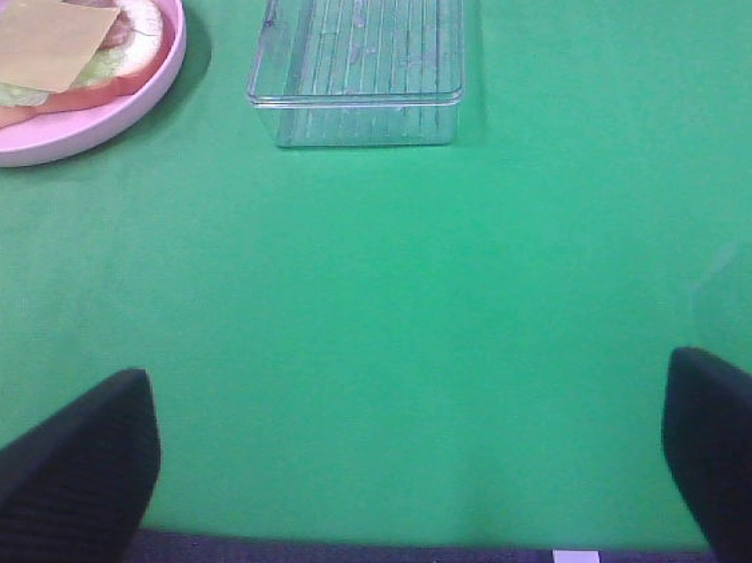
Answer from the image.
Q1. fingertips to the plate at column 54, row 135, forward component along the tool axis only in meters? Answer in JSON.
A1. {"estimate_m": 0.352}

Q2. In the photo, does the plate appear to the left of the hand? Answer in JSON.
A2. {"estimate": true}

